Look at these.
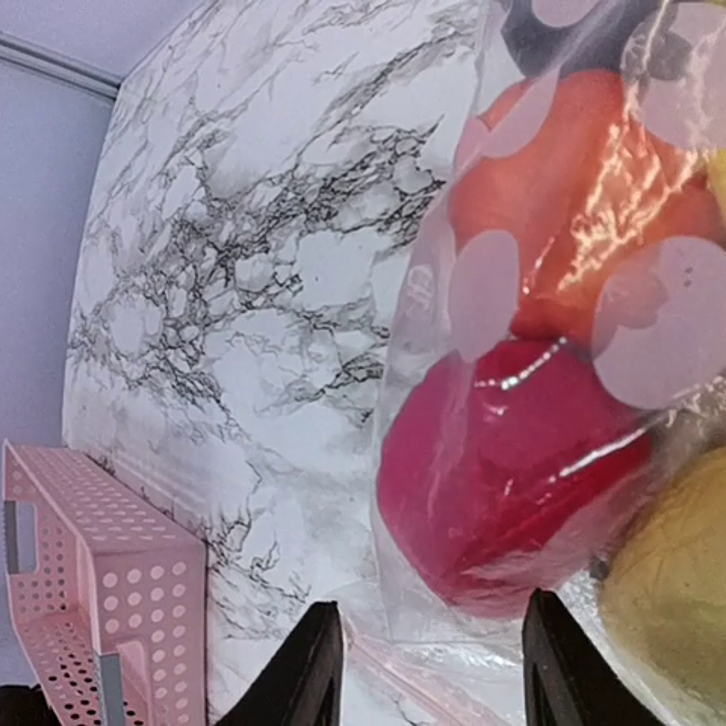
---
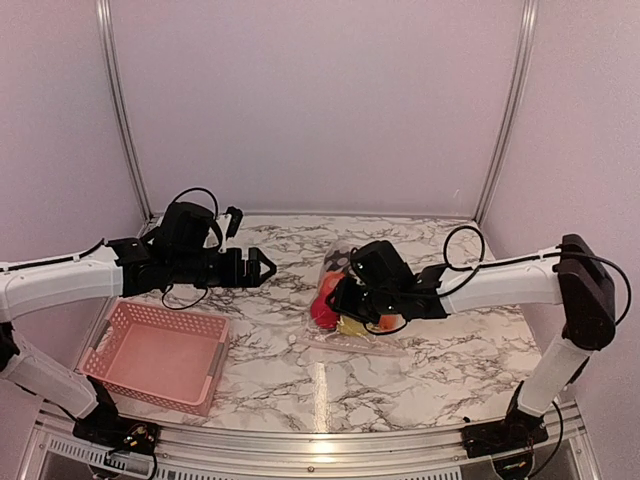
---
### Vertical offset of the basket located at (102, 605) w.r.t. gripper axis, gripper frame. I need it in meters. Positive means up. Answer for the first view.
-0.127

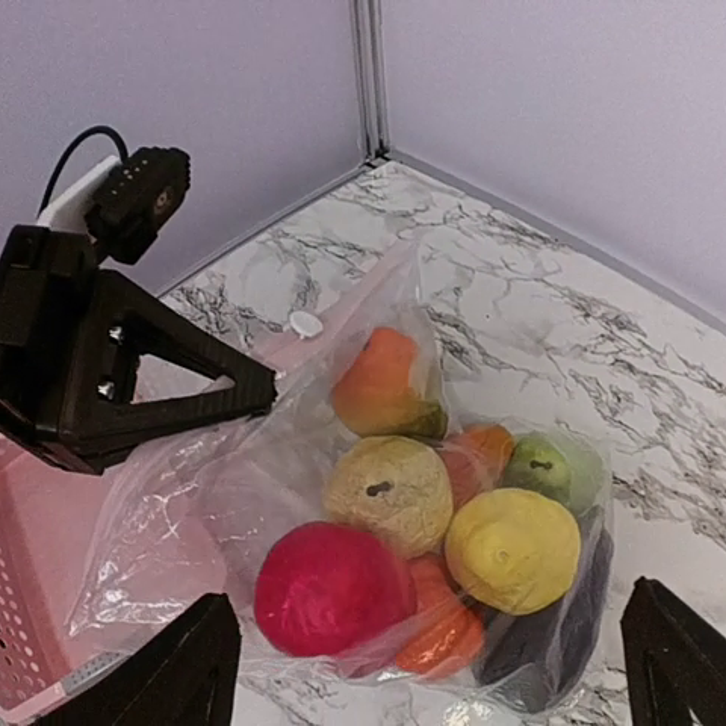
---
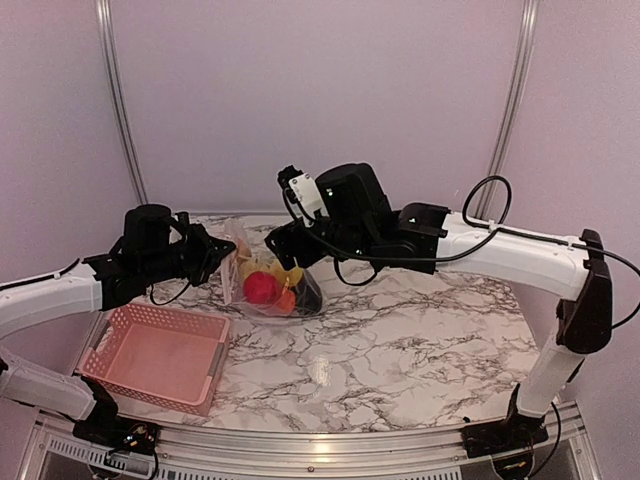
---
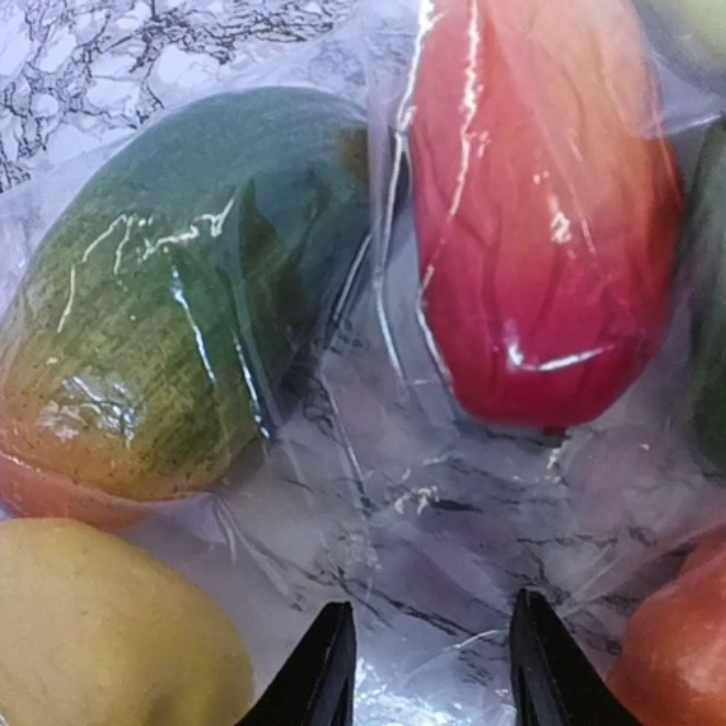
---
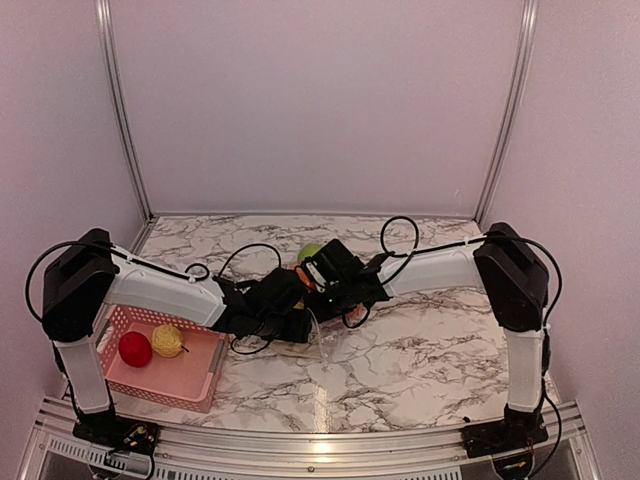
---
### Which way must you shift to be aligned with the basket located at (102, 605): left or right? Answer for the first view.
left

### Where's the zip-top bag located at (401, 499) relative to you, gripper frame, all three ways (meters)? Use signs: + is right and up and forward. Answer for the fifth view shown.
[-0.007, 0.006, 0.029]

